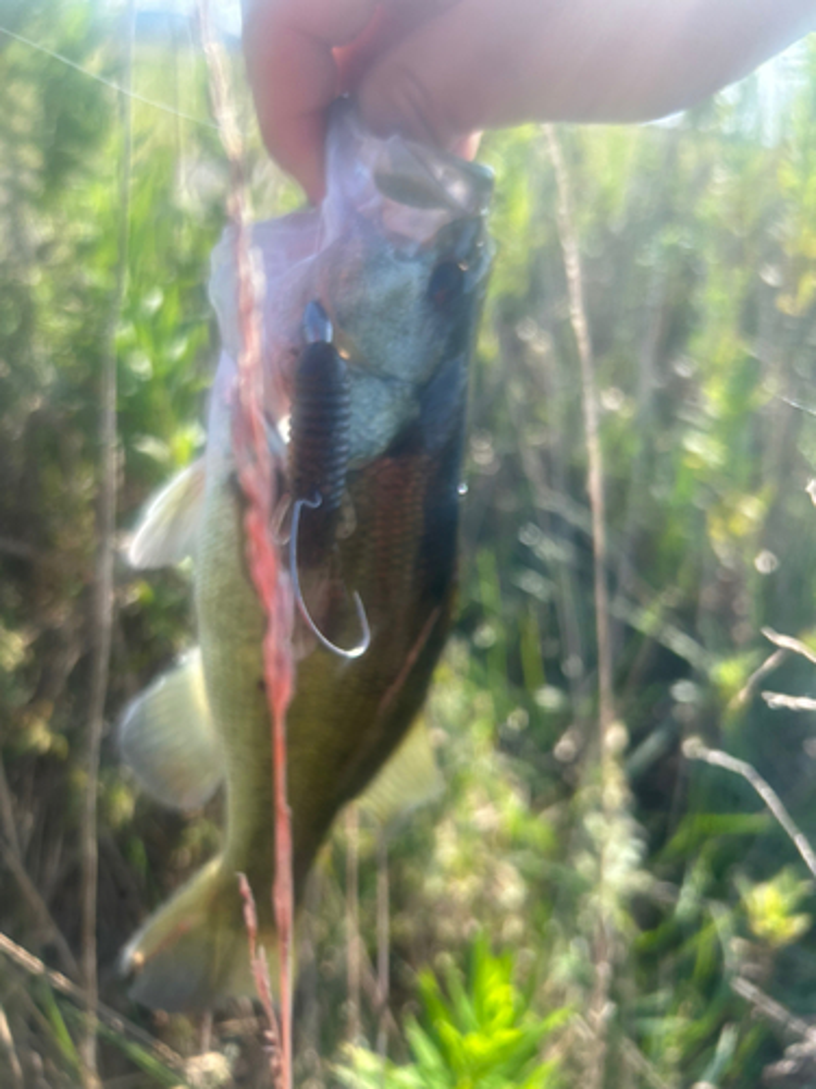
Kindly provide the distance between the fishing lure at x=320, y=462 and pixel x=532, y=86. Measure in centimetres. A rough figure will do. My estimate is 18 centimetres.
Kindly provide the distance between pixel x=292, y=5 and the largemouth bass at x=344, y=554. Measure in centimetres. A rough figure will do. My estimate is 16 centimetres.
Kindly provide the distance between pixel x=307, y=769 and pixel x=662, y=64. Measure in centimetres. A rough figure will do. My estimate is 25 centimetres.
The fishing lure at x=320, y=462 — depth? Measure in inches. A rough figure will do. Depth: 11 inches.
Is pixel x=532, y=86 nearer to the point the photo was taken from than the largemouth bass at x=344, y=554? no
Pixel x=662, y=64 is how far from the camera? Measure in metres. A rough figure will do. The camera is 0.39 metres from pixel x=662, y=64.
